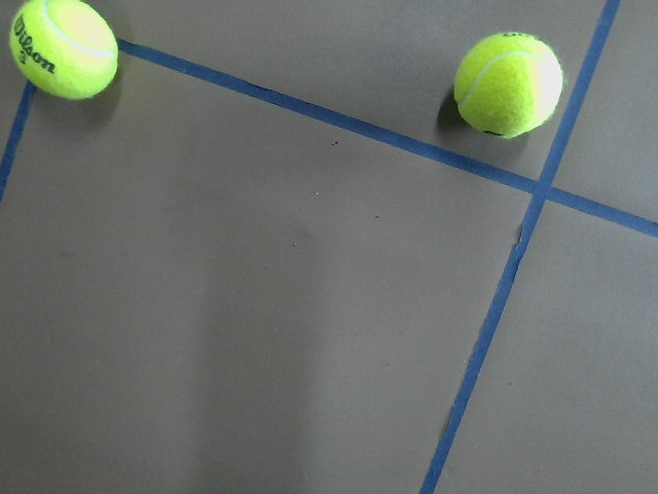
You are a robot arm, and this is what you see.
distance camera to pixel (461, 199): 14.3 inches
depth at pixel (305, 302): 14.6 inches
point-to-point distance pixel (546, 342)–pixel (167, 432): 12.1 inches
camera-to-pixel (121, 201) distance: 14.8 inches
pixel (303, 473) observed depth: 14.9 inches
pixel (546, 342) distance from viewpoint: 14.3 inches
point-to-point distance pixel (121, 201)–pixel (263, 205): 4.5 inches
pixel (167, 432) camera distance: 15.1 inches
